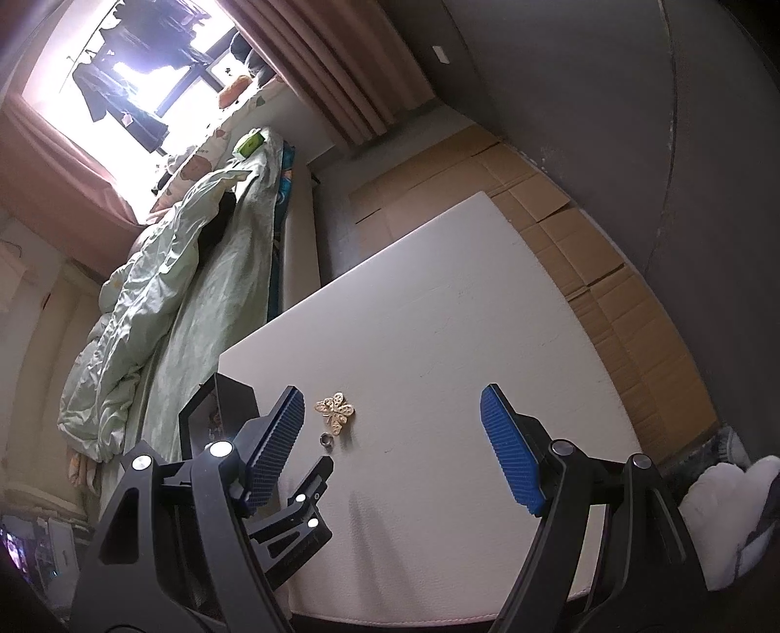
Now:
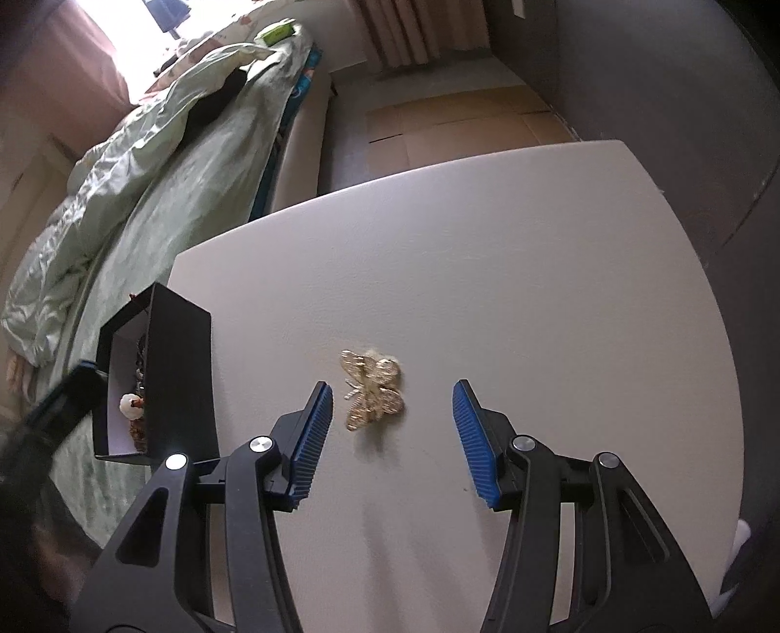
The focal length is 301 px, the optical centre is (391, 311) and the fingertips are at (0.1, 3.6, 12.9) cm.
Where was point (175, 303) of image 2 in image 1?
[231, 384]
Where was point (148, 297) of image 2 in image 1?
[212, 384]
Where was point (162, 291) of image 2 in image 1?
[221, 378]
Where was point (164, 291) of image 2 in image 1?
[222, 378]
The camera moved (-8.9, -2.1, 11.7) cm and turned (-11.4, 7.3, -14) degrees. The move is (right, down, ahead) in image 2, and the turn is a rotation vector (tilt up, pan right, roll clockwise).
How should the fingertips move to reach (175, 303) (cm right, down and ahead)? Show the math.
In image 1: (231, 384)
Lens distortion: too large to triangulate
Depth ≈ 17.0 cm
Right of the camera ≈ -15.1 cm
Down from the camera ≈ -0.6 cm
Offset = (right, down, depth) - fingertips = (-15.1, -0.6, 17.0) - (0.1, 3.6, 12.9) = (-15.2, -4.2, 4.1) cm
Would the fingertips close on that exact spot? no
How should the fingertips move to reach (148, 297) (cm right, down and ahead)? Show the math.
In image 1: (212, 384)
Lens distortion: too large to triangulate
Depth ≈ 16.0 cm
Right of the camera ≈ -17.1 cm
Down from the camera ≈ -1.0 cm
Offset = (right, down, depth) - fingertips = (-17.1, -1.0, 16.0) - (0.1, 3.6, 12.9) = (-17.2, -4.6, 3.1) cm
Would the fingertips close on that exact spot? no
